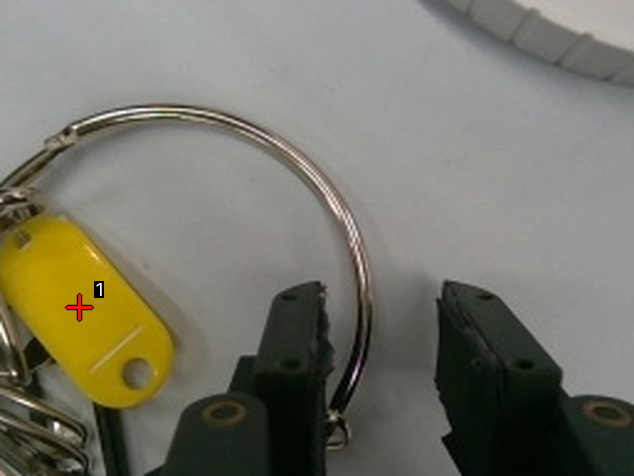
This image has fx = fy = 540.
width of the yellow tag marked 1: 2.2 centimeters
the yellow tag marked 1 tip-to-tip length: 4.8 centimeters
